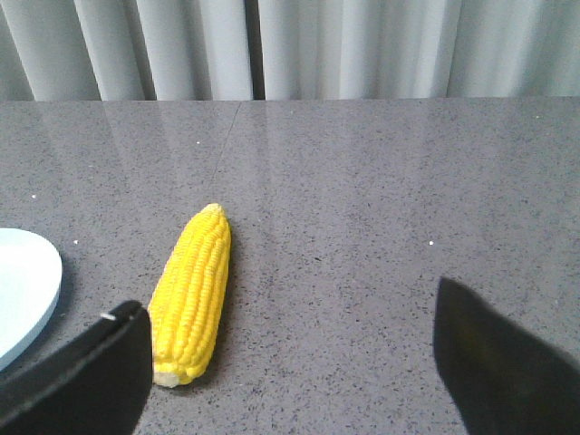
Question: How far away from the viewer does the corn at pixel [186, 304] sit? Use metres. Roughly is fine.
Answer: Looks like 0.30 meters.

Question: Quick check: width of the corn at pixel [186, 304]? Use metres. Roughly is fine.
Answer: About 0.05 meters, judging by the image.

Question: What's the distance to the plate at pixel [31, 265] from the camera position? Use metres. Roughly is fine.
Answer: It's roughly 0.39 meters from the lens.

